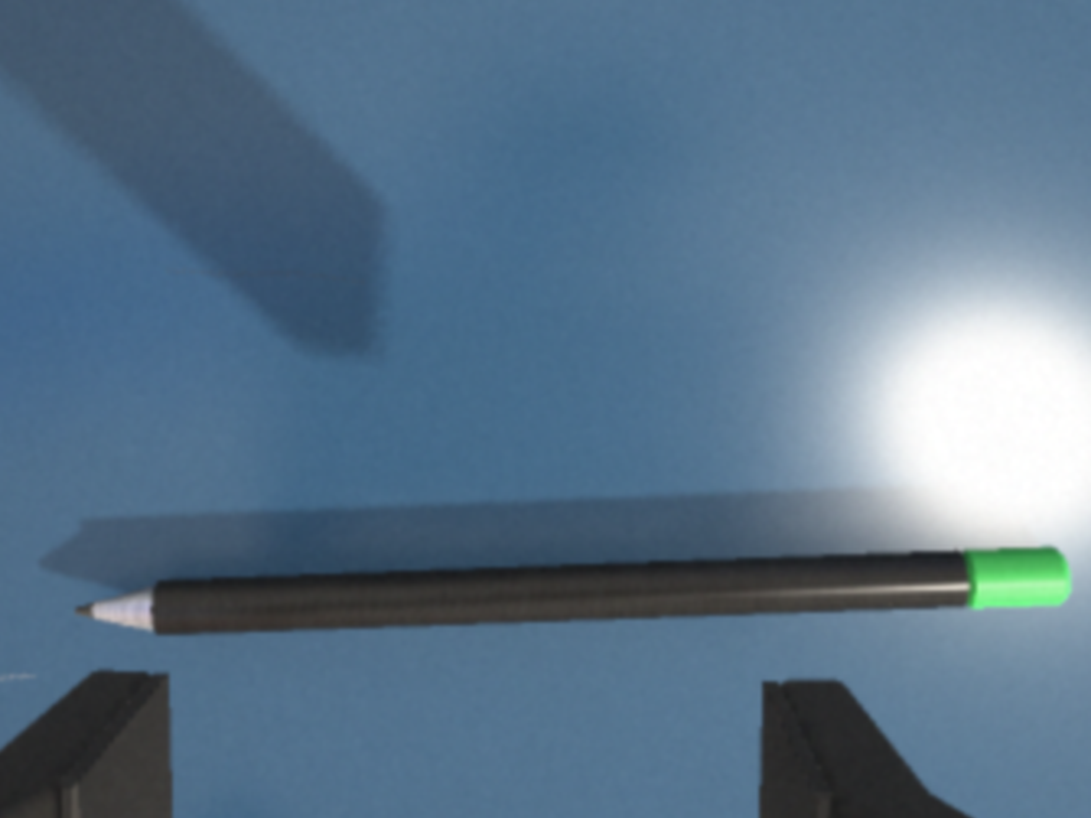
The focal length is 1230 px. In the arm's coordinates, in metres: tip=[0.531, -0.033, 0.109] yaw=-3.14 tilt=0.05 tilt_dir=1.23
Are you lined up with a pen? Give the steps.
Pen: at (594, 591)
Where the gripper would land: (489, 636)
Gap right in the picture ≈ 0.015 m
Gap up in the picture ≈ 0.011 m
Picture right, in the arm's axes = (cos(yaw), sin(yaw)) = (cos(-3.14), sin(-3.14)) = (-1.000, -0.002)
Picture up, in the arm's axes = (-sin(yaw), cos(yaw)) = (0.002, -1.000)
Move = gap right × picture right + gap up × picture up = 0.015 × (-1.000, -0.002) + 0.011 × (0.002, -1.000) = (-0.015, -0.011) m
Goal = tip + move = (0.531, -0.033) + (-0.015, -0.011) = (0.516, -0.044) m
Distance to move = √((-0.015)² + (-0.011)²) = 0.019 m
Lined up (within 0.02 m)? 0.019 < 0.02, so yes
